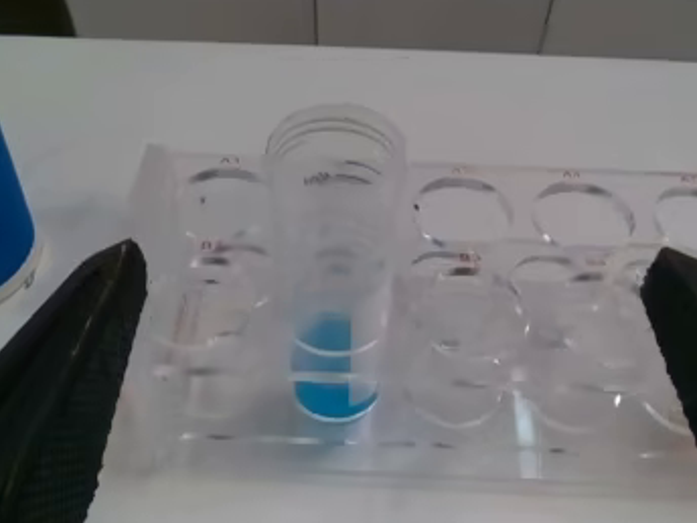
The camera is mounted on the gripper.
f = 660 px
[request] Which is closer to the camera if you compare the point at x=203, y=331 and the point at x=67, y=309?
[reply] The point at x=67, y=309 is nearer the lens.
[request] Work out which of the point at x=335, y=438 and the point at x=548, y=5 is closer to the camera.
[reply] Pretty sure it's the point at x=335, y=438.
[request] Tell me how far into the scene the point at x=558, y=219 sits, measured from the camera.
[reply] 28.6 cm.
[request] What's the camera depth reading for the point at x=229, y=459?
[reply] 21.7 cm from the camera.
